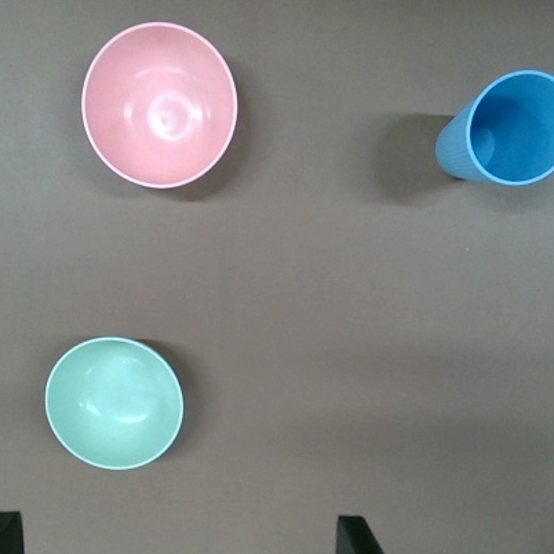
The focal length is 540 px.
Q: Is the gripper going to be short of the pale green bowl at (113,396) even after moving 990 millimetres in the direction it points? Yes or no?
A: No.
Q: What's the lateral misalignment of the pale green bowl relative to the jaws? Spell it out.
A: Left: ninety-seven millimetres.
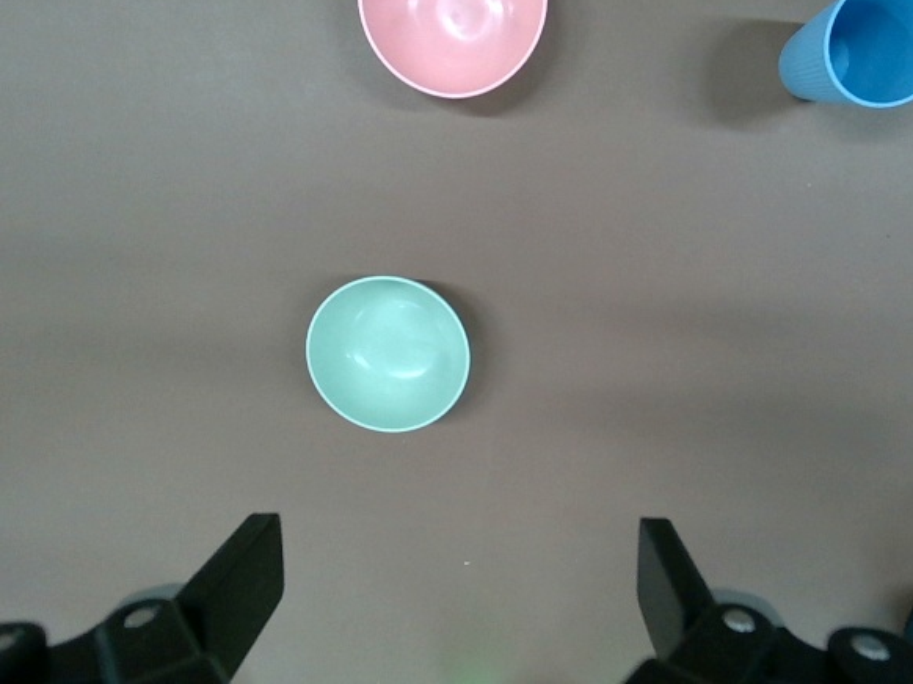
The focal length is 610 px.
Q: Is the gripper going to be short of the pale green bowl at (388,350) even after moving 250 millimetres in the direction it points? Yes or no?
A: Yes.
Q: What's the lateral misalignment of the pale green bowl relative to the jaws? Spell it out.
A: Left: ninety-one millimetres.
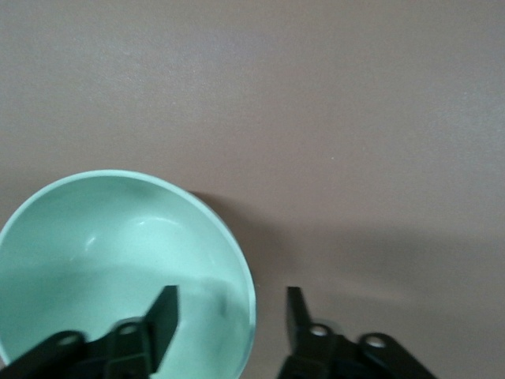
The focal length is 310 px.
Q: Is the gripper going to be short of the pale green bowl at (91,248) even after moving 10 millimetres in the direction it points? Yes or no?
A: Yes.
Q: What's the lateral misalignment of the pale green bowl relative to the jaws? Spell it out.
A: Left: eighty-eight millimetres.
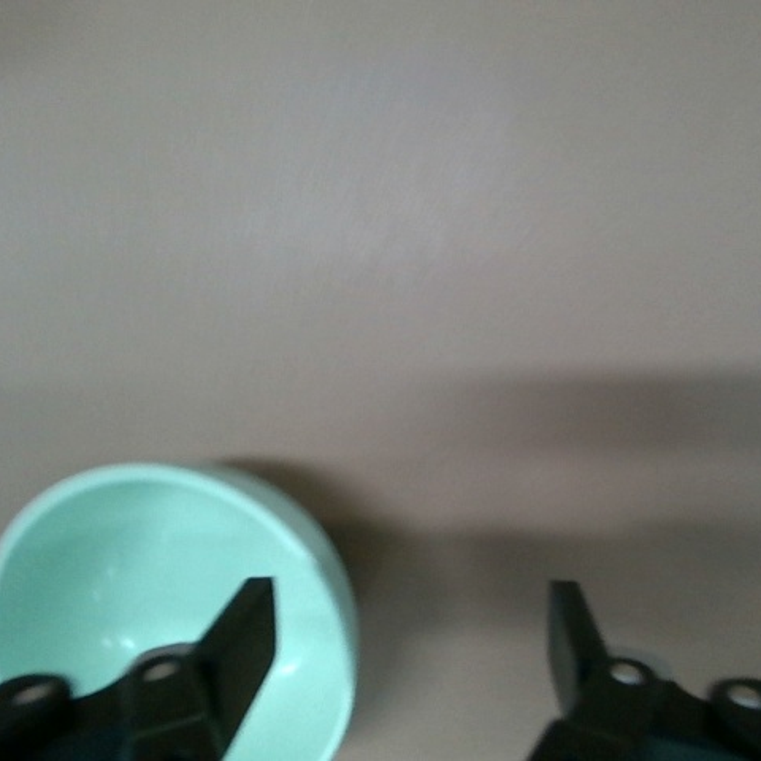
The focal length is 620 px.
Q: Is the gripper going to be short of the pale green bowl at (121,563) even after moving 50 millimetres in the direction it points? Yes or no?
A: Yes.
Q: What's the lateral misalignment of the pale green bowl relative to the jaws? Spell it out.
A: Left: one hundred twenty-seven millimetres.
